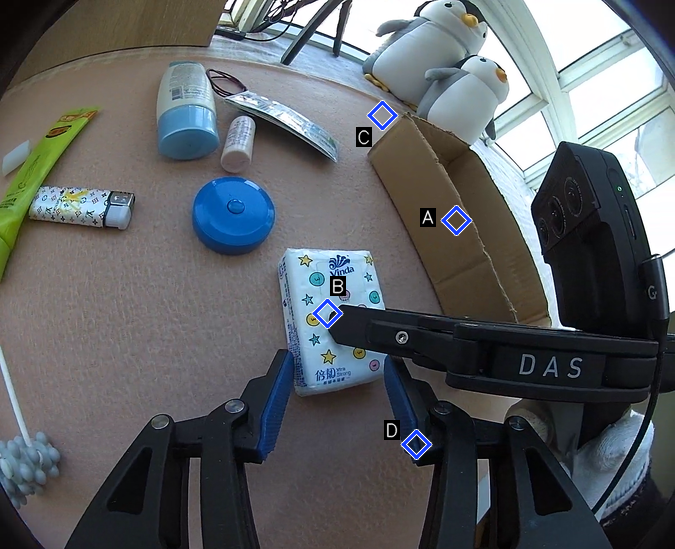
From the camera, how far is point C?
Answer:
Point C appears at a camera distance of 317 millimeters.
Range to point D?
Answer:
From the lens, point D is about 65 millimeters away.
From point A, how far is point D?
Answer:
Measured in 3D, the distance from point A to point D is 172 millimeters.
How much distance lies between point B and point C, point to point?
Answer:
The vector from point B to point C has a length of 331 millimeters.
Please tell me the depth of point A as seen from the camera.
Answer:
The distance from the camera to point A comes out to 186 millimeters.
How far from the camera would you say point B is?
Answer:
In this image, the depth of point B is roughly 131 millimeters.
